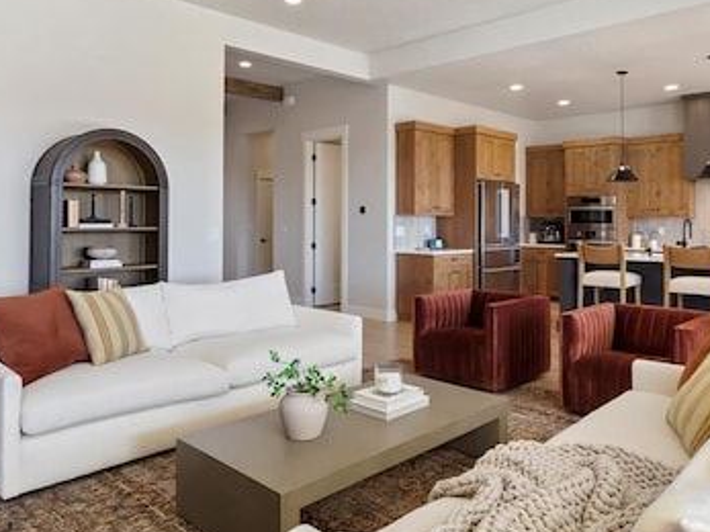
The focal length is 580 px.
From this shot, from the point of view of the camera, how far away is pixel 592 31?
15.6ft

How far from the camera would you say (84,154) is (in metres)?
4.65

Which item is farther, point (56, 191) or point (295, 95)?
point (295, 95)

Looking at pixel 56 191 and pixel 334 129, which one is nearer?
pixel 56 191

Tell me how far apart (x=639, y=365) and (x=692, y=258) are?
2454 mm

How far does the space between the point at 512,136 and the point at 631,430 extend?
6333 mm

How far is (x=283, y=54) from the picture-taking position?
5.80 meters

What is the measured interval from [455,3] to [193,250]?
10.6 ft

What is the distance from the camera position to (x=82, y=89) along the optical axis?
4.57m

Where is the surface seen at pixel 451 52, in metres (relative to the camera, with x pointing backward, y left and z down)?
(-5.73, -0.99, -2.20)

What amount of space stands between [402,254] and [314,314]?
2.94 metres

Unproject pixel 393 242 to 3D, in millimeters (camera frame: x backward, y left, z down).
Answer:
(-7164, -486, -316)

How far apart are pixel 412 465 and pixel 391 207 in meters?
4.40

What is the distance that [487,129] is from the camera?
24.8 ft

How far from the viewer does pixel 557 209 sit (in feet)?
29.5

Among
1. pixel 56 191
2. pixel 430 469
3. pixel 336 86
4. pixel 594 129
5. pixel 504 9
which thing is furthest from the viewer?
pixel 594 129

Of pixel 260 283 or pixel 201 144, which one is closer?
pixel 260 283

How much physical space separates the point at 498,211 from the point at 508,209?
303 mm

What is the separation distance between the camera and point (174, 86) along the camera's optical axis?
201 inches

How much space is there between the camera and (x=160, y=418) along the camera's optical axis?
123 inches

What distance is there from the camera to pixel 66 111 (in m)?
4.51

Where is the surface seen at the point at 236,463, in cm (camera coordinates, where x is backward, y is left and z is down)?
(-225, 44, 72)

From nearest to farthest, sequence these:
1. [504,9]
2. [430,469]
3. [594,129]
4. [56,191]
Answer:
[430,469] → [56,191] → [504,9] → [594,129]
